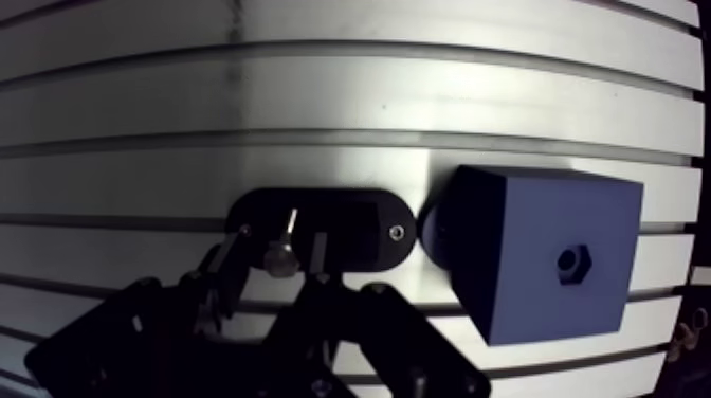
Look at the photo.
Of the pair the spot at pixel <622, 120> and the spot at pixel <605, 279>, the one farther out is the spot at pixel <622, 120>.
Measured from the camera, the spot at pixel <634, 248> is 15.5 cm away.
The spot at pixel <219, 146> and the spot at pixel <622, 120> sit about 25.0 cm from each other.
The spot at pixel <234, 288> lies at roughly 15.6 cm from the camera.
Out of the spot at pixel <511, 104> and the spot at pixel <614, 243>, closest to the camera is the spot at pixel <614, 243>.
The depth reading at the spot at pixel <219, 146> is 21.9 cm.
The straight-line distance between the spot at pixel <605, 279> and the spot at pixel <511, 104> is 11.1 cm.
